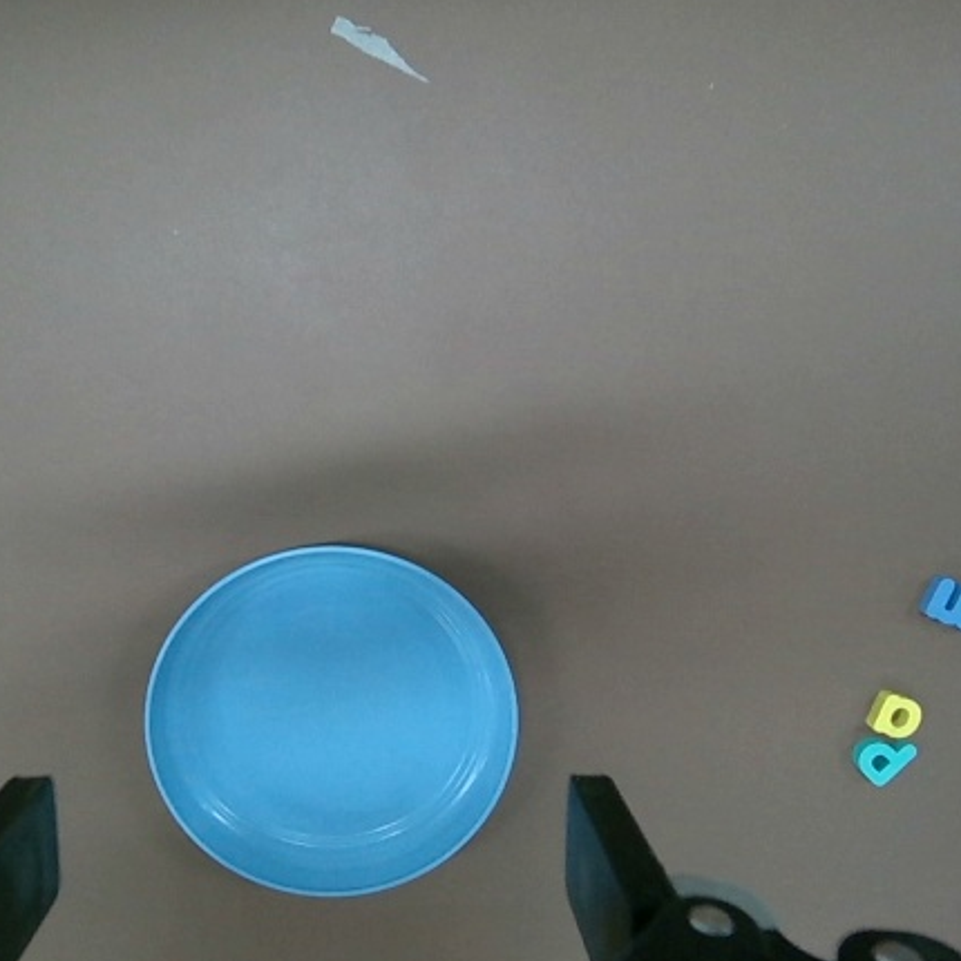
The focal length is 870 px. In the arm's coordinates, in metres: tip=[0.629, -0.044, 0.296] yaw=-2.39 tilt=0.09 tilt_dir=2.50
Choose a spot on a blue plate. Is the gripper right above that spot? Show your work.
Blue plate: at (329, 720)
Spot straight below the gripper: (340, 484)
Offset right in the image ≈ -0.008 m
Offset up in the image ≈ -0.130 m
Image right, in the arm's axes = (cos(yaw), sin(yaw)) = (cos(-2.39), sin(-2.39)) = (-0.731, -0.683)
Image up, in the arm's axes = (-sin(yaw), cos(yaw)) = (0.683, -0.731)
Move = offset right · image right + offset up · image up = -0.008 · (-0.731, -0.683) + (-0.130) · (0.683, -0.731) = (-0.083, 0.100) m
Goal = tip + move = (0.629, -0.044) + (-0.083, 0.100) = (0.546, 0.056) m
Length of the move = √((-0.083)² + 0.100²) = 0.130 m
Lined up (within 0.02 m)? 0.130 ≥ 0.02, so no
